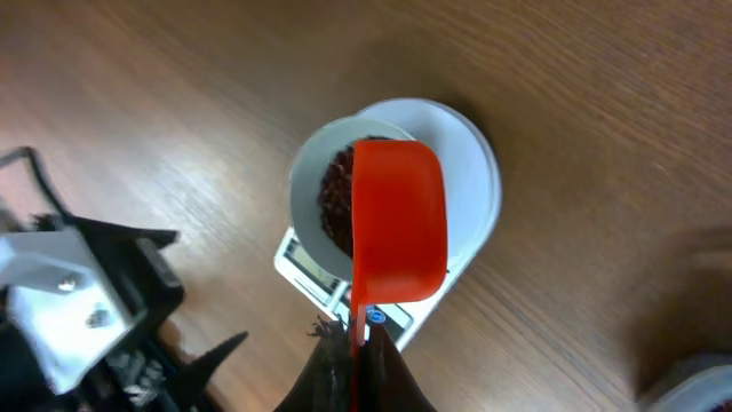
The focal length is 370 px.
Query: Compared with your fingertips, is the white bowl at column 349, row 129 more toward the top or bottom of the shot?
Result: Top
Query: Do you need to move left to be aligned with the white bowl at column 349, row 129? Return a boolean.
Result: True
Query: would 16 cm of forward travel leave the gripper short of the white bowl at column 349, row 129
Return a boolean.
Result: True
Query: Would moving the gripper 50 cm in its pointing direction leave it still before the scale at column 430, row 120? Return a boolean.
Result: False
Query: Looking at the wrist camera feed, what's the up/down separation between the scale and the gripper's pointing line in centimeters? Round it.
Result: Up 1 cm
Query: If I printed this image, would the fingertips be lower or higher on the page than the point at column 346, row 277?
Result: Lower
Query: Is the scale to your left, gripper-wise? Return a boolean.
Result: False
